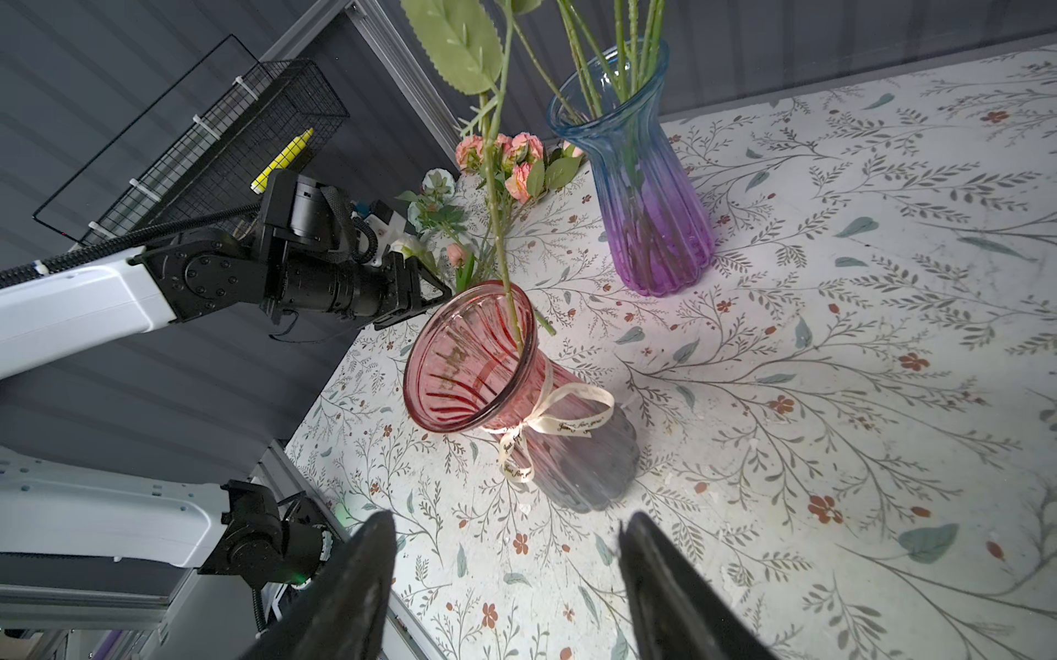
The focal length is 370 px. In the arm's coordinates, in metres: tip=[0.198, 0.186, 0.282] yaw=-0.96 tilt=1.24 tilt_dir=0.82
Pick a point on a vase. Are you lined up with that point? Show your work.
Vase: at (655, 216)
Where the gripper would land if it went straight down: (696, 618)
Gap right in the image ≈ 0.071 m (measured in the arm's xy plane; from this camera angle, the point appears left of the landing spot)
Gap up in the image ≈ 0.269 m
Image right, in the arm's axes = (cos(yaw), sin(yaw)) = (cos(-0.96), sin(-0.96)) = (0.574, -0.819)
Image up, in the arm's axes = (-sin(yaw), cos(yaw)) = (0.819, 0.574)
Move = gap right · image right + gap up · image up = 0.071 · (0.574, -0.819) + 0.269 · (0.819, 0.574) = (0.261, 0.096) m
Target = tip + move = (0.198, 0.186) + (0.261, 0.096) = (0.459, 0.282) m
Length of the move = √(0.261² + 0.096²) = 0.278 m
Lined up (within 0.02 m)? 0.278 ≥ 0.02, so no
